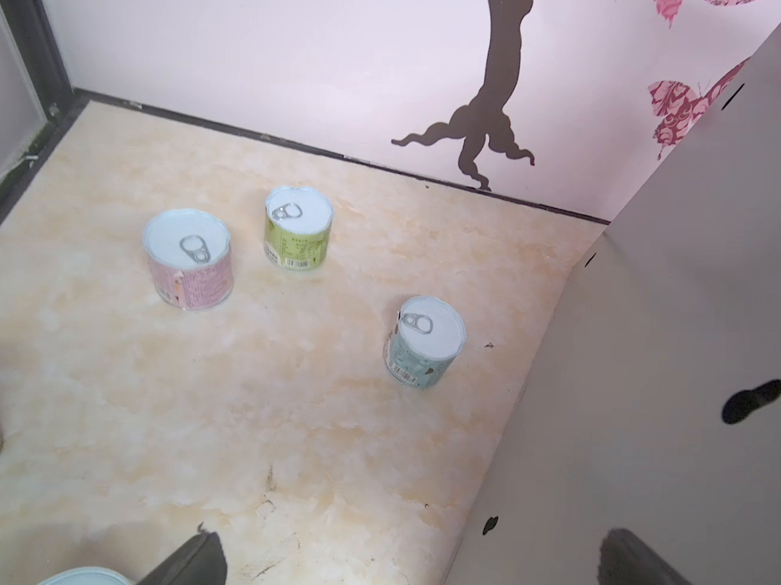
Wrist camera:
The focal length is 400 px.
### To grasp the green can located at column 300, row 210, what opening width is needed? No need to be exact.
approx. 0.07 m

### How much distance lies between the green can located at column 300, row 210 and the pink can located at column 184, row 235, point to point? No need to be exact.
approx. 0.12 m

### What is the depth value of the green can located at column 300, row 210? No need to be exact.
approx. 0.45 m

